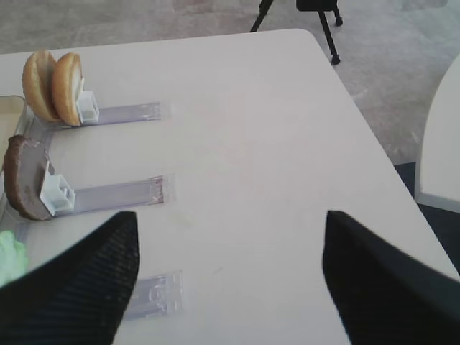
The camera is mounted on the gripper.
Q1. From fingertips to the patty seen at <21, 187>, what's the distance?
A1. About 28.6 cm from the patty seen at <21, 187>.

